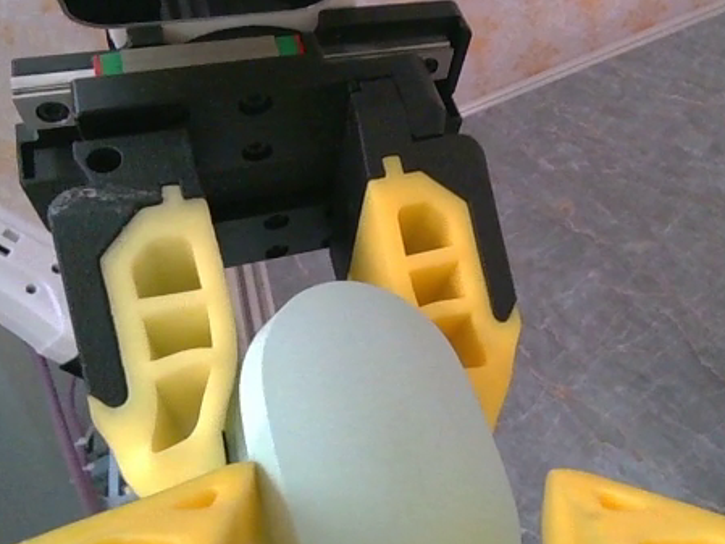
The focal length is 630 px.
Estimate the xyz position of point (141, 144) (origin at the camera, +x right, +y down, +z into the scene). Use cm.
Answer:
(-4.1, -2.4, 11.9)

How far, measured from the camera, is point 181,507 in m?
0.080

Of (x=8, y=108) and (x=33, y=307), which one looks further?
(x=8, y=108)

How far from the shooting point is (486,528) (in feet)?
0.311

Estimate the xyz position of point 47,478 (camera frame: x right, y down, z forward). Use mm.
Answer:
(-255, 168, 531)

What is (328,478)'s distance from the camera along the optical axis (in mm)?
92

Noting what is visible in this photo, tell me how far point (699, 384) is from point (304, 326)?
0.386 metres

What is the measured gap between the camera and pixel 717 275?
0.452m

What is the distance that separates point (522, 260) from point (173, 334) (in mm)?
437

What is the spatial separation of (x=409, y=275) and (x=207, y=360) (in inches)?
1.61

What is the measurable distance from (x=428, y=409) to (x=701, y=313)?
407mm

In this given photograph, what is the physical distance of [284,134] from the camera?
0.448 ft

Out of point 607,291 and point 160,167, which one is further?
point 607,291

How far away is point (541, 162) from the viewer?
0.583m

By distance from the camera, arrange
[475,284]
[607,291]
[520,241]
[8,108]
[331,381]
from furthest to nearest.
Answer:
[8,108], [520,241], [607,291], [475,284], [331,381]

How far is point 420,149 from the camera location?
127 mm

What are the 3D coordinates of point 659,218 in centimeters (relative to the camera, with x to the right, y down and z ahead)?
(24.4, -4.4, 50.0)

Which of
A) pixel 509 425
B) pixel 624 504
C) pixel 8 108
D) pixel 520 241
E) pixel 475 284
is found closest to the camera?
pixel 624 504

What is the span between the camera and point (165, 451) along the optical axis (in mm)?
107

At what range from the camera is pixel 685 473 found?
0.375 meters

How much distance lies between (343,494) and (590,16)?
75.2 centimetres

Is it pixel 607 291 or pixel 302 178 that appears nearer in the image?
pixel 302 178

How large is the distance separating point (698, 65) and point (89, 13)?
65.3 centimetres
